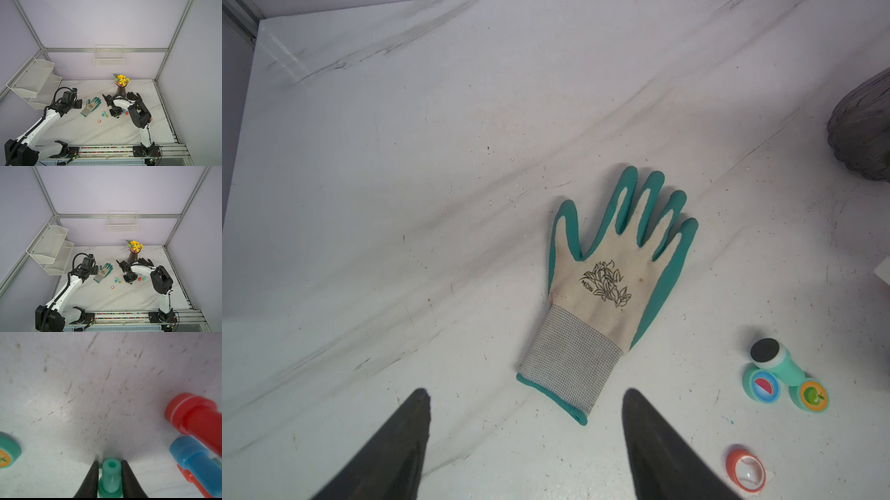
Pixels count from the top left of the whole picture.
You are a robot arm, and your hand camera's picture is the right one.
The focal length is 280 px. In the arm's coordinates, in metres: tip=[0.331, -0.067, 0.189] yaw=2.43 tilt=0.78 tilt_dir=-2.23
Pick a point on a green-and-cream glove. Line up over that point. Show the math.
Green-and-cream glove: at (602, 277)
Where the gripper would land: (539, 366)
Offset right in the picture ≈ 0.062 m
Offset up in the picture ≈ 0.075 m
Picture right, in the arm's axes = (cos(yaw), sin(yaw)) = (cos(2.43), sin(2.43)) = (-0.757, 0.653)
Picture up, in the arm's axes = (-sin(yaw), cos(yaw)) = (-0.653, -0.757)
Move = offset right × picture right + offset up × picture up = 0.062 × (-0.757, 0.653) + 0.075 × (-0.653, -0.757) = (-0.096, -0.016) m
Goal = tip + move = (0.331, -0.067) + (-0.096, -0.016) = (0.235, -0.083) m
Distance to move = √((-0.096)² + (-0.016)²) = 0.097 m
Lined up already (within 0.02 m)? 0.097 ≥ 0.02, so no
